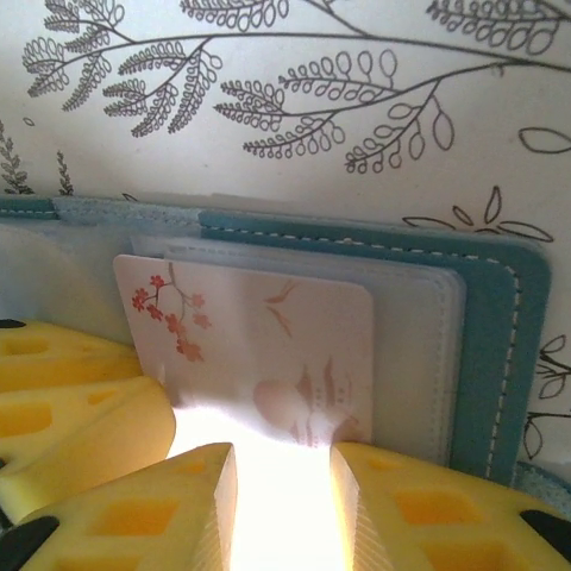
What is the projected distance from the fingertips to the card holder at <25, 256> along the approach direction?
Something like 4.3 cm.

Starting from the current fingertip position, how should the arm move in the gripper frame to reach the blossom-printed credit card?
Head 0.3 cm left, 2.2 cm up and 0.7 cm forward.

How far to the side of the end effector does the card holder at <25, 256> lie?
Approximately 6.8 cm left.

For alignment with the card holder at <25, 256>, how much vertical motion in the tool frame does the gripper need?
Shift 2.8 cm up to line up.

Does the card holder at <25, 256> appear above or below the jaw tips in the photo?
The card holder at <25, 256> appears above the jaw tips in the photo.

